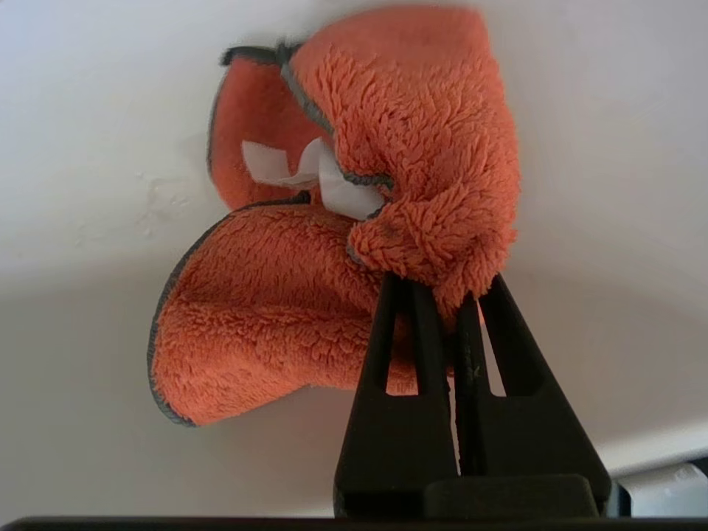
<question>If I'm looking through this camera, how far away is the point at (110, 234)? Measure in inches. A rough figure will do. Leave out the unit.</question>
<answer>9</answer>
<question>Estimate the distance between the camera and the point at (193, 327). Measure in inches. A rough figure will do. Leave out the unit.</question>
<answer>6</answer>
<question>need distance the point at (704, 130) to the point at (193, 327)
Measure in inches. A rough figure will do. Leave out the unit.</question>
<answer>8</answer>
